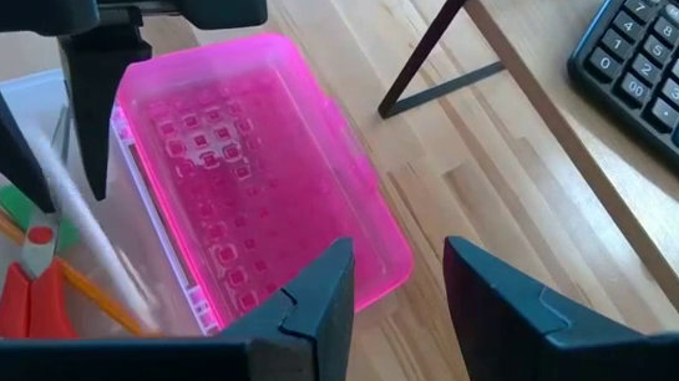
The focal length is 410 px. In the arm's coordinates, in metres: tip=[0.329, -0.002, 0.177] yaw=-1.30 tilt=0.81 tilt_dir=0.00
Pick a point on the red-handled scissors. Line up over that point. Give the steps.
Red-handled scissors: at (30, 315)
Where the gripper would land: (304, 319)
Offset right in the picture ≈ -0.153 m
Offset up in the picture ≈ -0.005 m
Picture right, in the arm's axes = (cos(yaw), sin(yaw)) = (cos(-1.30), sin(-1.30)) = (0.267, -0.964)
Picture up, in the arm's axes = (-sin(yaw), cos(yaw)) = (0.964, 0.267)
Move = offset right · picture right + offset up · picture up = -0.153 · (0.267, -0.964) + (-0.005) · (0.964, 0.267) = (-0.046, 0.146) m
New position = tip + move = (0.329, -0.002) + (-0.046, 0.146) = (0.283, 0.144) m
Length of the move = √((-0.046)² + 0.146²) = 0.153 m
Lined up before moving (within 0.02 m)? 0.153 ≥ 0.02, so no
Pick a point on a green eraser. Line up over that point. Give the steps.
Green eraser: at (66, 233)
Where the gripper would land: (304, 319)
Offset right in the picture ≈ -0.149 m
Offset up in the picture ≈ 0.042 m
Picture right, in the arm's axes = (cos(yaw), sin(yaw)) = (cos(-1.30), sin(-1.30)) = (0.267, -0.964)
Picture up, in the arm's axes = (-sin(yaw), cos(yaw)) = (0.964, 0.267)
Move = offset right · picture right + offset up · picture up = -0.149 · (0.267, -0.964) + 0.042 · (0.964, 0.267) = (0.001, 0.155) m
New position = tip + move = (0.329, -0.002) + (0.001, 0.155) = (0.330, 0.153) m
Length of the move = √(0.001² + 0.155²) = 0.155 m
Lined up before moving (within 0.02 m)? 0.155 ≥ 0.02, so no
